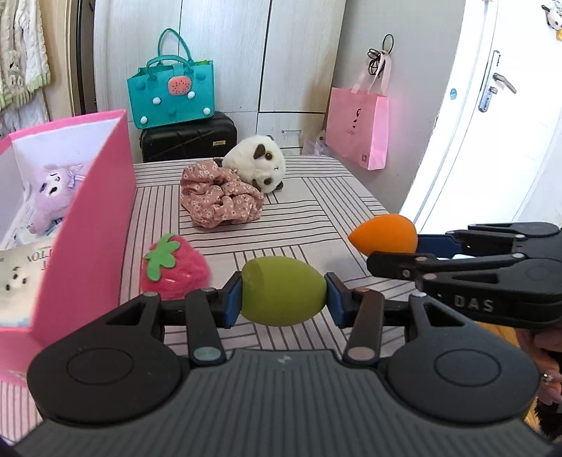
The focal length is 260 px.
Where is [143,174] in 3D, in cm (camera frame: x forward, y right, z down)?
(35.1, -20.9, -6.4)

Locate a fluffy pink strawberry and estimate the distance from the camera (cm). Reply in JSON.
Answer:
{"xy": [174, 268], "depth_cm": 19.3}

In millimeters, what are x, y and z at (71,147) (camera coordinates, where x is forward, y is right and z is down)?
(252, -277, -92)

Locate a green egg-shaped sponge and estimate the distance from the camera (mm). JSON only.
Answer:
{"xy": [282, 294], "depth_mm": 124}

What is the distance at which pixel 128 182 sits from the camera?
27.3 centimetres

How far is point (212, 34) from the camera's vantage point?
2.665 ft

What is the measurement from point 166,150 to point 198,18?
53.6 centimetres

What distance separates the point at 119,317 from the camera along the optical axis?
0.073 metres

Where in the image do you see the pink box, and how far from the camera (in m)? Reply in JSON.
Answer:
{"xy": [88, 211], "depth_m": 0.147}

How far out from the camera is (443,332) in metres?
0.062

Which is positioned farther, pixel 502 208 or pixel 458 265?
pixel 502 208

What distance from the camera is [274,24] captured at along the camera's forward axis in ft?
2.835

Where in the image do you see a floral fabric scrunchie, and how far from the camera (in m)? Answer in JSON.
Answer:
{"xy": [221, 198], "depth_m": 0.290}

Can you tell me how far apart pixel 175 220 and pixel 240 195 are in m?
0.082

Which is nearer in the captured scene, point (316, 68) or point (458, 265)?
point (458, 265)

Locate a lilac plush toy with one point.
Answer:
(52, 196)

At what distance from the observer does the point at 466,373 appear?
4.3 cm

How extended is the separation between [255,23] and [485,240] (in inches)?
42.48

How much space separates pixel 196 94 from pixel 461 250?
884mm

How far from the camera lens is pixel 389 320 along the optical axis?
9.2cm

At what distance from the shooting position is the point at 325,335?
0.204 metres

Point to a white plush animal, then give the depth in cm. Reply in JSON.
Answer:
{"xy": [258, 163], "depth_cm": 30.9}

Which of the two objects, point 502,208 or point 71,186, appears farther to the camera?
point 502,208
